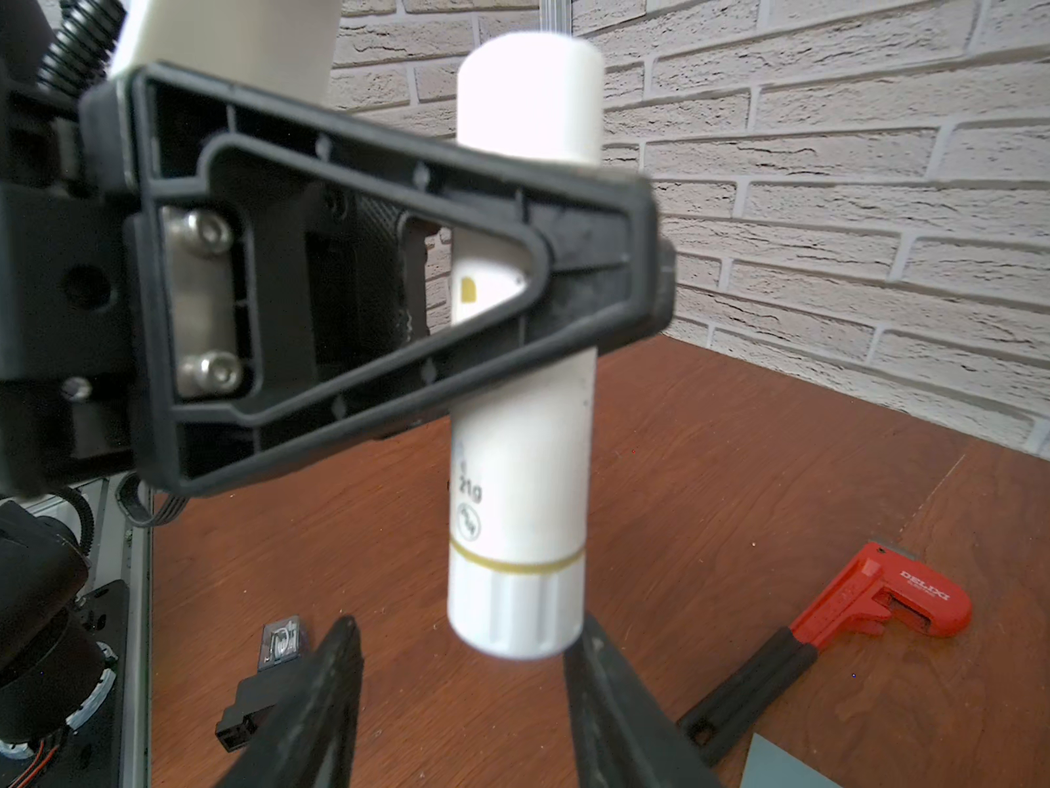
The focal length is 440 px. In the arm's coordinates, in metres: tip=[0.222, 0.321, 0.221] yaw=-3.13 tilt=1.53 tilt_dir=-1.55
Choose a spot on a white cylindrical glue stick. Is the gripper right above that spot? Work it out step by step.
White cylindrical glue stick: at (529, 80)
Going straight down, the gripper lands at: (456, 637)
Gap right in the image ~ 0.024 m
Gap up in the image ~ 0.016 m
Image right, in the arm's axes = (cos(yaw), sin(yaw)) = (cos(-3.13), sin(-3.13)) = (-1.000, -0.012)
Image up, in the arm's axes = (-sin(yaw), cos(yaw)) = (0.012, -1.000)
Move = gap right * image right + gap up * image up = 0.024 * (-1.000, -0.012) + 0.016 * (0.012, -1.000) = (-0.024, -0.016) m
New position = tip + move = (0.222, 0.321) + (-0.024, -0.016) = (0.198, 0.305) m
Distance to move = sqrt((-0.024)**2 + (-0.016)**2) = 0.029 m
Lined up (within 0.02 m)? 0.029 >= 0.02, so no
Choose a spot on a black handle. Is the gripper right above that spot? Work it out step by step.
Black handle: at (726, 712)
Going straight down, the gripper lands at: (456, 637)
Gap right in the image ~ 0.126 m
Gap up in the image ~ 0.077 m (measured in the arm's xy plane; from this camera angle, the point appears below the landing spot)
Image right, in the arm's axes = (cos(yaw), sin(yaw)) = (cos(-3.13), sin(-3.13)) = (-1.000, -0.012)
Image up, in the arm's axes = (-sin(yaw), cos(yaw)) = (0.012, -1.000)
Move = gap right * image right + gap up * image up = 0.126 * (-1.000, -0.012) + 0.077 * (0.012, -1.000) = (-0.125, -0.079) m
New position = tip + move = (0.222, 0.321) + (-0.125, -0.079) = (0.097, 0.242) m
Distance to move = sqrt((-0.125)**2 + (-0.079)**2) = 0.148 m
Lined up (within 0.02 m)? 0.148 >= 0.02, so no
